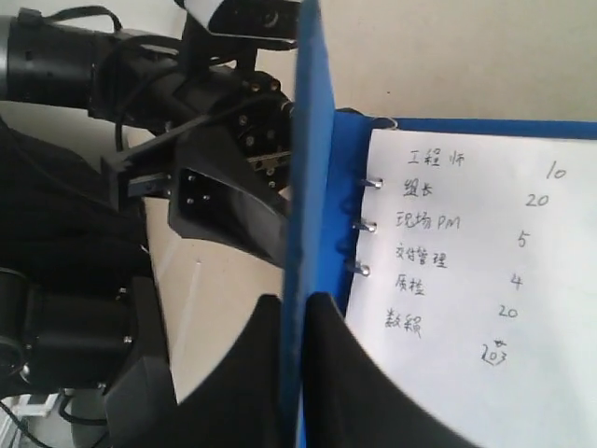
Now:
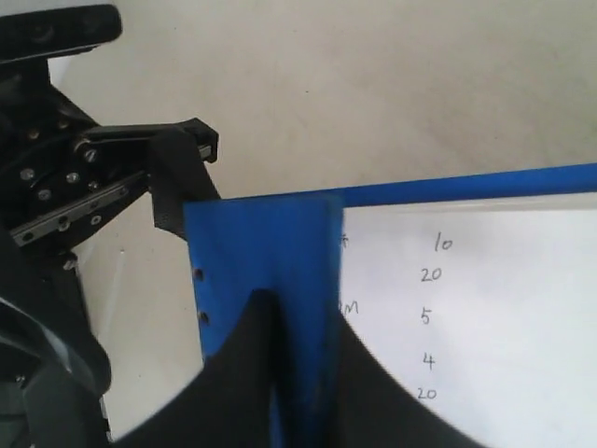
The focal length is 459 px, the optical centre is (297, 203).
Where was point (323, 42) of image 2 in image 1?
[441, 56]
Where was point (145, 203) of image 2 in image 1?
hidden
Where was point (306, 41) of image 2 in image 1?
[420, 56]
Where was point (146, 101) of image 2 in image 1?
hidden
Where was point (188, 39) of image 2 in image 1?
[291, 60]
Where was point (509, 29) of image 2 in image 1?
out of view
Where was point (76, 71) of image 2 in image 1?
hidden
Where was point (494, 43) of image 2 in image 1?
out of view
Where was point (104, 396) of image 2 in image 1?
hidden
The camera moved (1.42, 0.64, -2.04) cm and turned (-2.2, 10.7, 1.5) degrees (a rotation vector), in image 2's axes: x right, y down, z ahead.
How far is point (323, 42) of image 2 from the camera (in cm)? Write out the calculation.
Same point in image 1: (441, 56)
Lens distortion: small
With the camera's turn undone = (441, 56) rotated by (2.2, -10.7, -1.5) degrees = (348, 40)
Disparity in x = 348 − 323 = 25 px
Pixels from centre = 348 − 297 = 51 px
Depth = (focal length × move right − pixels from centre × move ahead) / disparity = (459 × 1.42 − 51 × (-2.04)) / 25 = (651.78 − (-104.04)) / 25 = 755.82 / 25 = 30.2 cm
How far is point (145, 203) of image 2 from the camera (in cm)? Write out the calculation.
Same point in image 1: hidden, so can't triangulate
Depth ≈ 43.0 cm
